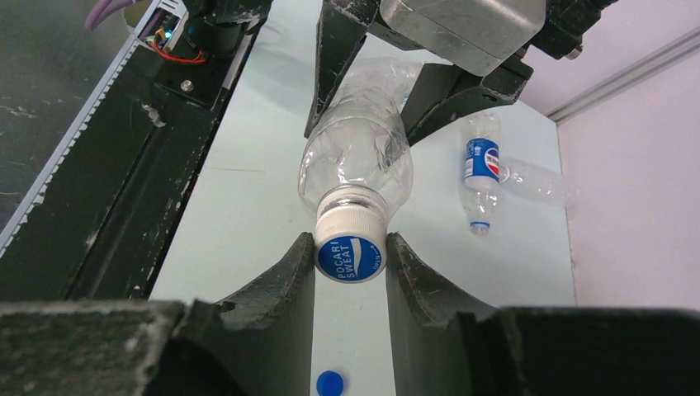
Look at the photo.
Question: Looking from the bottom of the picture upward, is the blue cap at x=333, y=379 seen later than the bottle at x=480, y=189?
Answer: no

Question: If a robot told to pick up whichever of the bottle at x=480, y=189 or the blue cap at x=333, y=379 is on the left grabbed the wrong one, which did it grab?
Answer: the bottle

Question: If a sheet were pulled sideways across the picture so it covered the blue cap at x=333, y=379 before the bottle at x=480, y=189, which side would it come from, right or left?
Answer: left

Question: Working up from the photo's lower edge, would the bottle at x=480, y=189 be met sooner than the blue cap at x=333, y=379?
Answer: no

